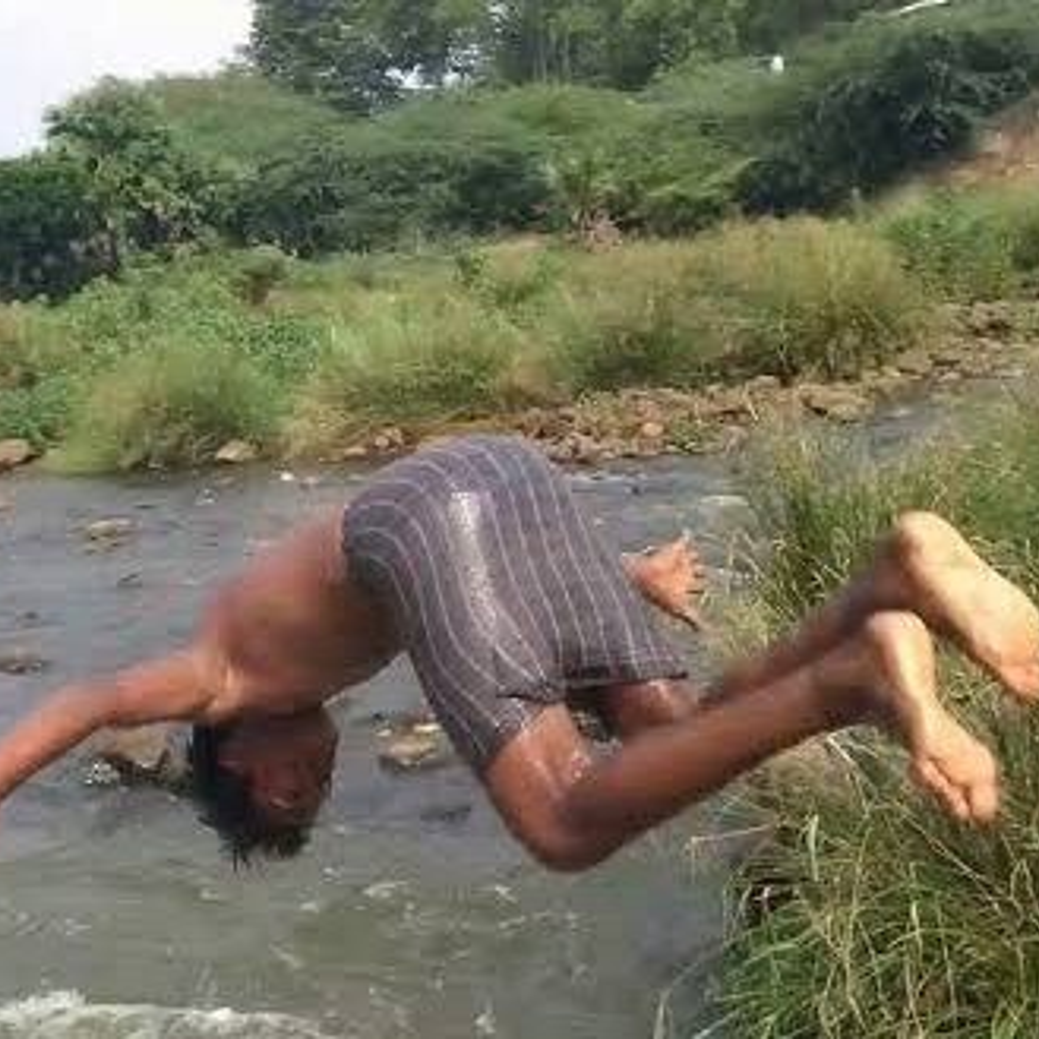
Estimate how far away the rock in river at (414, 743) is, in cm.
811.7
